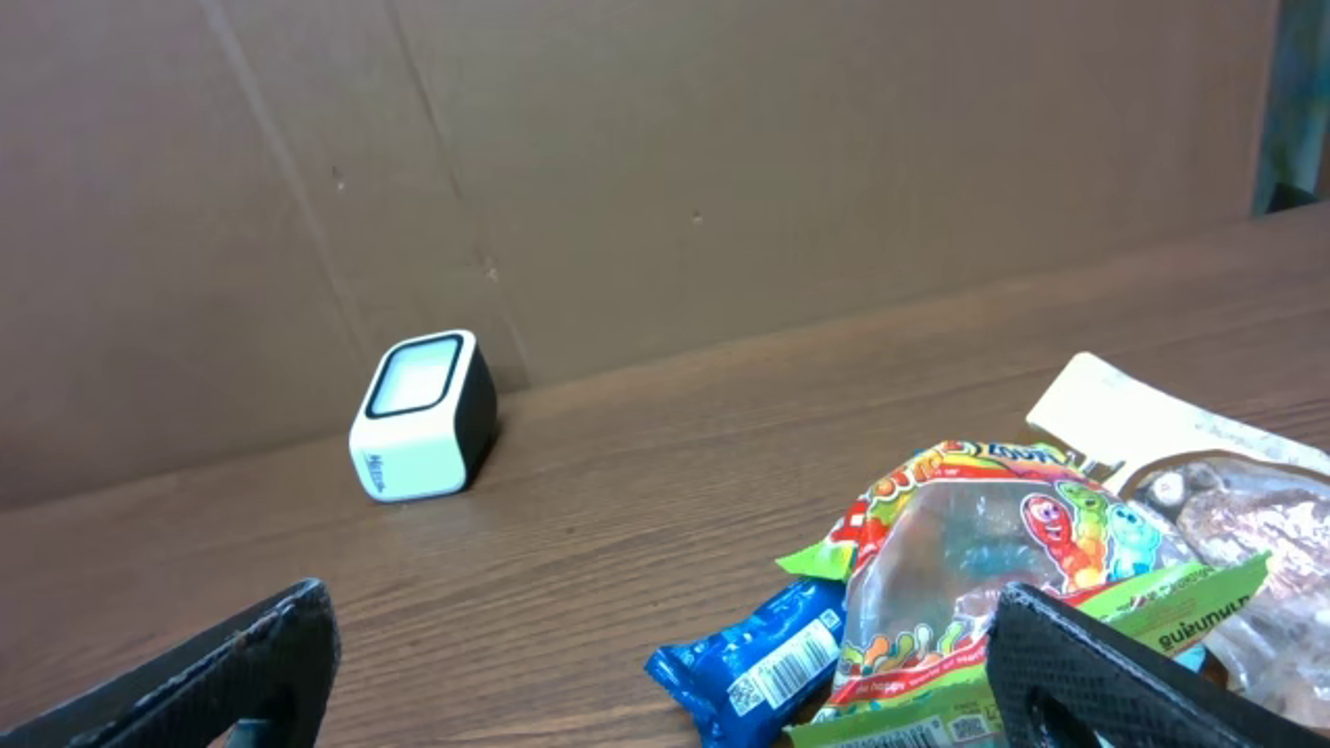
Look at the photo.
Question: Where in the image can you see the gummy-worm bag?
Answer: [977, 562]

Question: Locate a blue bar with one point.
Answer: [759, 665]

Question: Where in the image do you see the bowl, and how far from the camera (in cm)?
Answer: bowl not visible

